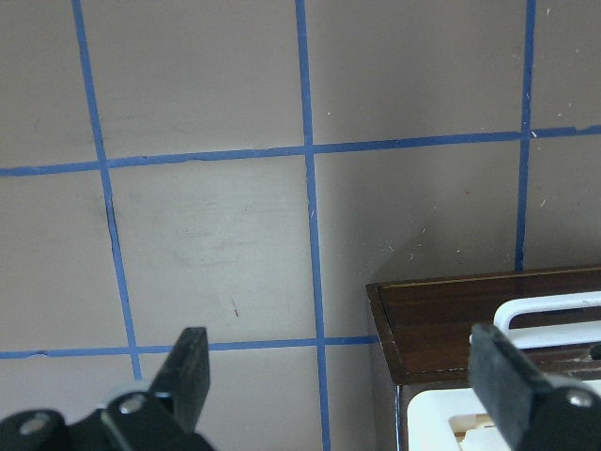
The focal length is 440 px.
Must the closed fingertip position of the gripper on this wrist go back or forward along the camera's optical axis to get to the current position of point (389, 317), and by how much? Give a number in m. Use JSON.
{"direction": "forward", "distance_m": 0.274}

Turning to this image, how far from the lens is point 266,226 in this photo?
1.688 ft

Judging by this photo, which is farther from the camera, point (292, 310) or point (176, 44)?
point (292, 310)

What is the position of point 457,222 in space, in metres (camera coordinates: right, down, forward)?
(0.173, -0.003, 0.506)

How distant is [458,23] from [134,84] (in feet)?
1.165

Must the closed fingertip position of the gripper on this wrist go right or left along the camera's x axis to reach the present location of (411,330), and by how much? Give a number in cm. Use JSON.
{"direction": "right", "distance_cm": 8.4}

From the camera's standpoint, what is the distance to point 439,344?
37.4 centimetres

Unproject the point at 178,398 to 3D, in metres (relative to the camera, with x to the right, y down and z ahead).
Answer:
(-0.033, 0.045, 0.113)

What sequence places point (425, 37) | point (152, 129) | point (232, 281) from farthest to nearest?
point (232, 281) → point (152, 129) → point (425, 37)

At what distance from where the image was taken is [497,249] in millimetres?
511

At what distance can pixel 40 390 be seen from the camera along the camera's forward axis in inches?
22.50

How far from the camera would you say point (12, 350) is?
560mm

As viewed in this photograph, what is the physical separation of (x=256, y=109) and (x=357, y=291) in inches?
9.53

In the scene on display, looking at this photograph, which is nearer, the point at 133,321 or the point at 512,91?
the point at 512,91

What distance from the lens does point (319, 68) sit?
0.475m

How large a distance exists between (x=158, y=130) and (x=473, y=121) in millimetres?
351

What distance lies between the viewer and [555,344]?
364mm

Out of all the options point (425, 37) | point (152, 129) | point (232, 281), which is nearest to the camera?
point (425, 37)

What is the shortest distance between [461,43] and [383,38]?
0.083 metres

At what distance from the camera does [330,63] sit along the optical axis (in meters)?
0.473

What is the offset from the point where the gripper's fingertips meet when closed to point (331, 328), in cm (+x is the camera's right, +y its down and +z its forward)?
(1.7, 8.9, 38.0)

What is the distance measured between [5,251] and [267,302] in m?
0.324

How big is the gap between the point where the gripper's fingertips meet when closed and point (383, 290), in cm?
35.1

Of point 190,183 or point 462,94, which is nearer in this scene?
point 462,94

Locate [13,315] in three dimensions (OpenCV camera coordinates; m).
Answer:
(-0.370, 0.114, 0.550)

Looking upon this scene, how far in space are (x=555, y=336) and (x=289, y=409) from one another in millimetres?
337

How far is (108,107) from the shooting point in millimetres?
491
